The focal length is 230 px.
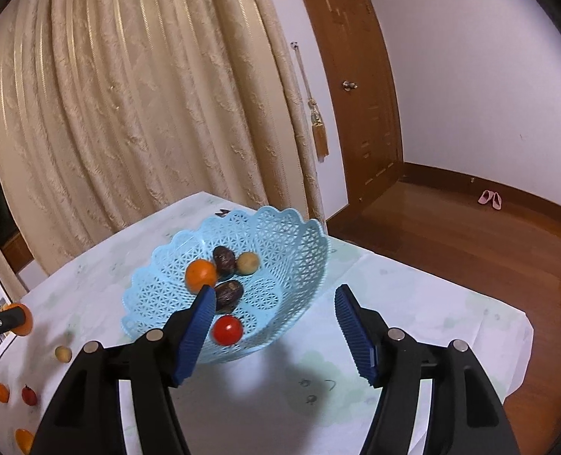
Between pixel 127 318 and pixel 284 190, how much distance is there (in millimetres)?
851

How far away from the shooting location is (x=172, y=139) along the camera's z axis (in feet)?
2.395

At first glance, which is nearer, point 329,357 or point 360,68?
point 329,357

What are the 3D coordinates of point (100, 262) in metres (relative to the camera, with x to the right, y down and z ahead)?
(-0.399, 0.076, 0.398)

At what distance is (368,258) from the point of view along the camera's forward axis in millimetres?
245

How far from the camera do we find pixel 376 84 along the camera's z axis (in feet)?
4.910

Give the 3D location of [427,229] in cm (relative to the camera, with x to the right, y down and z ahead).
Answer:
(103.8, 0.7, 140.3)

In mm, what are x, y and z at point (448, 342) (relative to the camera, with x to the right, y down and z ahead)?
(135, 91, 132)

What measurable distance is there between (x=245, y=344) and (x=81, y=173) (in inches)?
30.93

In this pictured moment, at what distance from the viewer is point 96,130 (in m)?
0.540

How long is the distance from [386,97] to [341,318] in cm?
210.8

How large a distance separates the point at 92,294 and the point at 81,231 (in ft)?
1.166

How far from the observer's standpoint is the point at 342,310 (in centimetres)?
10.1

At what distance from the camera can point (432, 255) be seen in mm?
1194

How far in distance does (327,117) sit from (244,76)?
633mm

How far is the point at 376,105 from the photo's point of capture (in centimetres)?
155.5

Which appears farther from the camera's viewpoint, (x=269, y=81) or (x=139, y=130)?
(x=269, y=81)

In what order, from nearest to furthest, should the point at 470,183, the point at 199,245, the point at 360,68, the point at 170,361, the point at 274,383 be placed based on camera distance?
the point at 170,361 < the point at 274,383 < the point at 199,245 < the point at 360,68 < the point at 470,183

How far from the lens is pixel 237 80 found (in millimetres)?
772

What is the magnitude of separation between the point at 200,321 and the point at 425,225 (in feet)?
5.665

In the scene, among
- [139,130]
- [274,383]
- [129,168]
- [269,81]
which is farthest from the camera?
[269,81]

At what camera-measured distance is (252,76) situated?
74.7 cm

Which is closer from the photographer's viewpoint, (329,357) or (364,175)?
(329,357)
